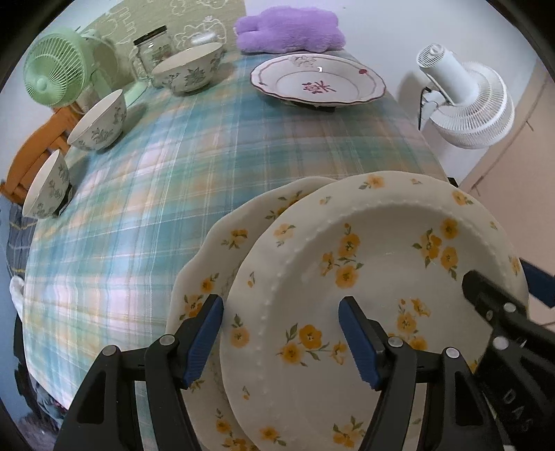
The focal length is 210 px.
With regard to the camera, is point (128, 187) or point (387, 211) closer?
point (387, 211)

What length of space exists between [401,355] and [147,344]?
0.598 ft

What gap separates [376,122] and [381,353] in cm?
25.1

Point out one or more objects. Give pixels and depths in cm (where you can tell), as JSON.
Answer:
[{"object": "green fan", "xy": [53, 74]}, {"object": "glass jar", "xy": [152, 52]}, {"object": "red-trimmed plate", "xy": [317, 81], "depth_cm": 24.6}, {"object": "purple plush", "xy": [291, 29]}]

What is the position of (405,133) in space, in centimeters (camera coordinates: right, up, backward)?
(15.3, 13.2, -20.3)

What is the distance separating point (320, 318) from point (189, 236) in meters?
0.127

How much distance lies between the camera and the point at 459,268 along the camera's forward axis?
102 millimetres

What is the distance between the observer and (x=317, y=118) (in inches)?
8.55

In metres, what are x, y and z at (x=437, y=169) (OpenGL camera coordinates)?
(0.178, 0.081, -0.181)

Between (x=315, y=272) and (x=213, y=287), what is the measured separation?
63mm

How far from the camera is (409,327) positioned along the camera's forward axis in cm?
10.9

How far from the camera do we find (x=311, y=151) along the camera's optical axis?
0.646 feet

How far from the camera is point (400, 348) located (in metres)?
0.066

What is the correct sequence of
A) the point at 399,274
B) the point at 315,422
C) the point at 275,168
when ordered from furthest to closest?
the point at 275,168, the point at 399,274, the point at 315,422

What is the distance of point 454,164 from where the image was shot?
795 millimetres

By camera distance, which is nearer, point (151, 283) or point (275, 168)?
point (151, 283)

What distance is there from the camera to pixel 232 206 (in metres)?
0.180

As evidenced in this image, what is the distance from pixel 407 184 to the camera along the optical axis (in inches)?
4.43
